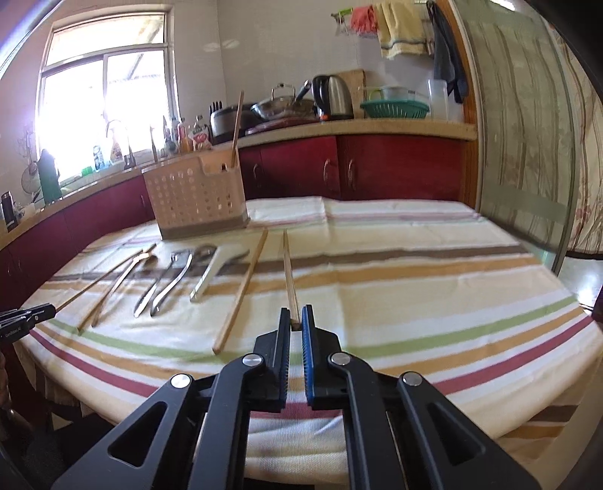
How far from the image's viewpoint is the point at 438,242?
0.272 meters

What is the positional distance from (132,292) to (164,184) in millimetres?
205

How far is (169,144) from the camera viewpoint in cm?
121.8

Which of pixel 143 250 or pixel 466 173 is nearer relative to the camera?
pixel 143 250

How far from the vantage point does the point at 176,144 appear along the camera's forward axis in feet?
4.086

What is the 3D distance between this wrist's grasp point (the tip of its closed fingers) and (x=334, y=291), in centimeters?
9.2

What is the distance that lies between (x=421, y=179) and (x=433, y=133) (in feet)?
0.466

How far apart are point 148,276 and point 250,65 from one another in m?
1.770

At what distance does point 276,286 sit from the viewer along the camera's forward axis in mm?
233

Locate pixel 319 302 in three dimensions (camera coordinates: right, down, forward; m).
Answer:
(0.022, 0.040, 0.202)

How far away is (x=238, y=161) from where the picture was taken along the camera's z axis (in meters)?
0.378

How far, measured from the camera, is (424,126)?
0.447 metres

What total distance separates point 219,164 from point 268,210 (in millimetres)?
140

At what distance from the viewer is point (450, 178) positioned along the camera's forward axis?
490 millimetres

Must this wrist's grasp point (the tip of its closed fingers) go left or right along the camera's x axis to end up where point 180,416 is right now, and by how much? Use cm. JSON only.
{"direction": "left", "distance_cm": 3.5}

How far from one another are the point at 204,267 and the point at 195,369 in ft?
0.531

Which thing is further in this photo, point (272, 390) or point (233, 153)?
point (233, 153)

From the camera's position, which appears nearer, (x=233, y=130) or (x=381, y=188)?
(x=381, y=188)

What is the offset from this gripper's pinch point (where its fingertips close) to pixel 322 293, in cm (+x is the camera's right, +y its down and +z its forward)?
(2.5, -0.4, 8.5)

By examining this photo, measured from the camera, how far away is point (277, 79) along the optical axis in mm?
1207

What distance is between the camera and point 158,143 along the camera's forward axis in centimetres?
130.2

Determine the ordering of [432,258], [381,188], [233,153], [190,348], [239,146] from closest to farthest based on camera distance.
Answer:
[190,348]
[432,258]
[233,153]
[381,188]
[239,146]

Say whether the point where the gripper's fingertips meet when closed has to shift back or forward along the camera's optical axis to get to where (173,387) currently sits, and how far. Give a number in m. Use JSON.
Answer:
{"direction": "back", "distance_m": 0.069}

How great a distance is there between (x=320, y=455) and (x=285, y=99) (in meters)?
1.160

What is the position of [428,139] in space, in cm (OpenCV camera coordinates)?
(35.0, -30.9, 47.0)

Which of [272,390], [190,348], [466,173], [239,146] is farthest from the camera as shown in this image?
[239,146]

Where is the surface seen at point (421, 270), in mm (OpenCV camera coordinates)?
(138, 13, 225)
